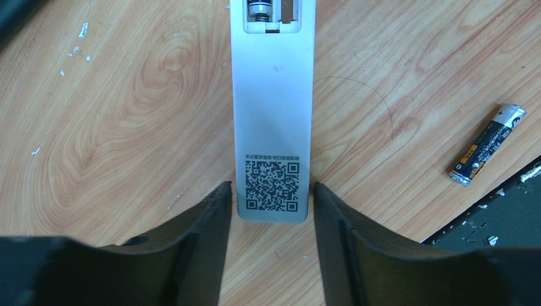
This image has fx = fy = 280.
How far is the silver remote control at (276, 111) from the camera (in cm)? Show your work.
Physical size ~ 3.4 cm
Edge pixels: (233, 111), (311, 111)
Apparent size = 311 - 233 = 78 px
Distance from the camera = focal length * physical size / apparent size = 280 * 3.4 / 78 = 12.2 cm
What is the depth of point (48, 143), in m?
0.160
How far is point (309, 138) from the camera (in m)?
0.123
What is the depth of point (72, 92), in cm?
15.0
